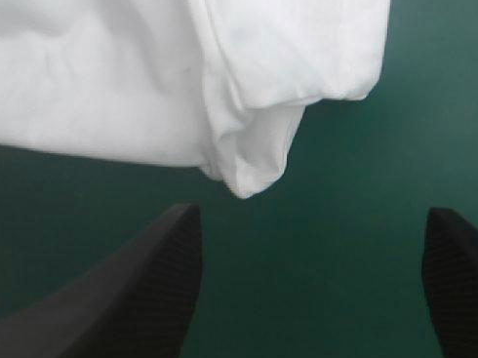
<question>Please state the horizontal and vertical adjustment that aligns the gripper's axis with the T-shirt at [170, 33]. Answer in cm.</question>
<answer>Left by 5.9 cm; up by 3.3 cm</answer>
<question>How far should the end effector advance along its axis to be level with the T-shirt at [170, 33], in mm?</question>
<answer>99 mm</answer>
